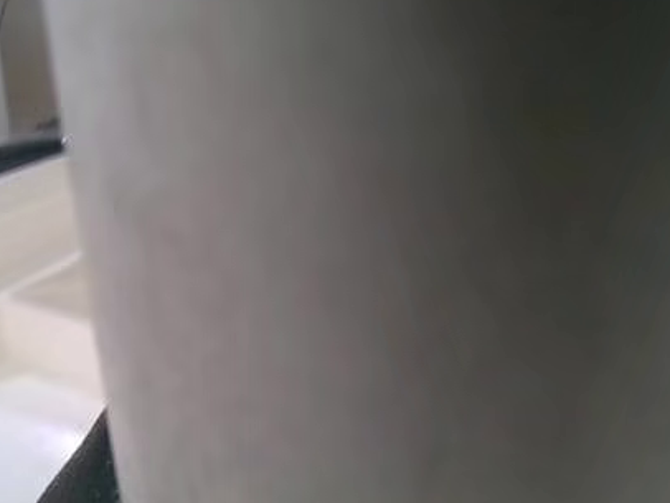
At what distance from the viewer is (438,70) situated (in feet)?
0.151

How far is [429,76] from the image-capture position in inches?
1.81

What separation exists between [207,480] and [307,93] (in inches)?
1.34

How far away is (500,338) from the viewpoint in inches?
1.97

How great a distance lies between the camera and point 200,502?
0.190 ft

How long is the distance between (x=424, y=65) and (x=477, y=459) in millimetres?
30

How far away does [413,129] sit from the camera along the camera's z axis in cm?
4.7

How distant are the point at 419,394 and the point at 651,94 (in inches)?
1.03

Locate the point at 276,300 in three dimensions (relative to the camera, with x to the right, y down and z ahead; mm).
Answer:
(-4, 4, 50)

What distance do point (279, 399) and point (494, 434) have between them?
0.055 ft

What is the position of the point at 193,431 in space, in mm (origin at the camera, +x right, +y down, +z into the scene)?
(-12, 15, 56)

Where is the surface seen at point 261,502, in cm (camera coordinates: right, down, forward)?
(-0.6, 2.2, 5.6)

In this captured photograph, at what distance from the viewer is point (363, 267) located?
0.160 feet

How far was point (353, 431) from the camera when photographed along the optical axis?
52 mm

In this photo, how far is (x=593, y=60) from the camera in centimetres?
4.7

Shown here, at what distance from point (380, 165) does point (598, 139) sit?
0.049ft

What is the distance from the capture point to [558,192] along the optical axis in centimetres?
4.8
